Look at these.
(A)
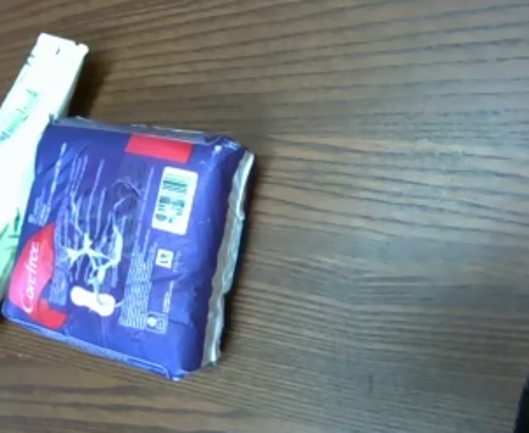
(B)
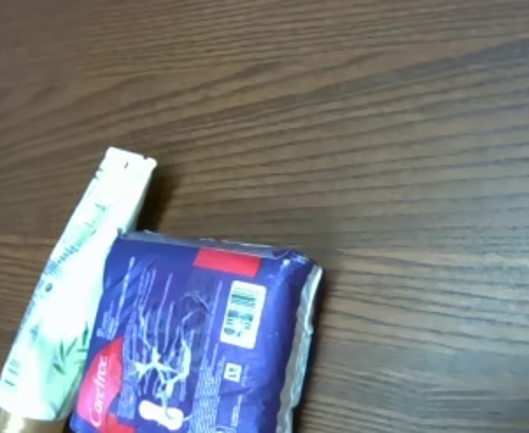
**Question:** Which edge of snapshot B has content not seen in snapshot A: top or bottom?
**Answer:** top

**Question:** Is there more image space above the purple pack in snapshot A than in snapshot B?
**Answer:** no

